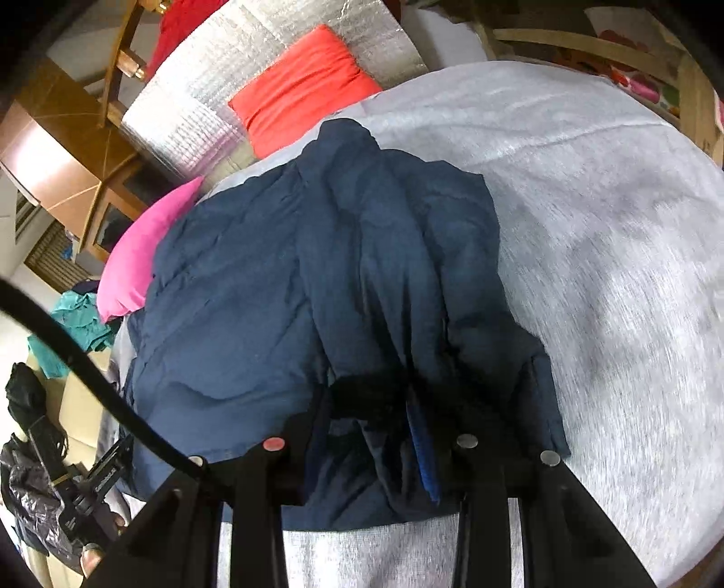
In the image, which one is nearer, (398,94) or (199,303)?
(199,303)

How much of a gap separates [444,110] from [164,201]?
2.226 feet

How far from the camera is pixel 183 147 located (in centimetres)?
74.3

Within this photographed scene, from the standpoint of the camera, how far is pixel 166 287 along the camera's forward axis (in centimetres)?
21.1

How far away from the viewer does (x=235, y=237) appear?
202 mm

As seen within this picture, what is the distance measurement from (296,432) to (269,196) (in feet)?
0.662

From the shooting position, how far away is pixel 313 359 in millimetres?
138

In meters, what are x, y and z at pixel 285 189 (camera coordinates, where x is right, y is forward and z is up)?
(-0.069, 0.212, 0.110)

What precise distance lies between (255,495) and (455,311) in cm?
10.6

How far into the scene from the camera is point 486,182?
18.4 centimetres

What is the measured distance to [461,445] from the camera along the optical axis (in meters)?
0.075

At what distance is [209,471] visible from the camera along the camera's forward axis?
6.6 centimetres

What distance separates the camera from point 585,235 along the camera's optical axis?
12.1 centimetres

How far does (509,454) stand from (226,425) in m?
0.143

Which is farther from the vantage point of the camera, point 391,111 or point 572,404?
point 391,111

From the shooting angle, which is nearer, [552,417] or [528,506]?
[528,506]

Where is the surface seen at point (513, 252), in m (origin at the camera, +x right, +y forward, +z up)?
(0.088, 0.146, 0.040)
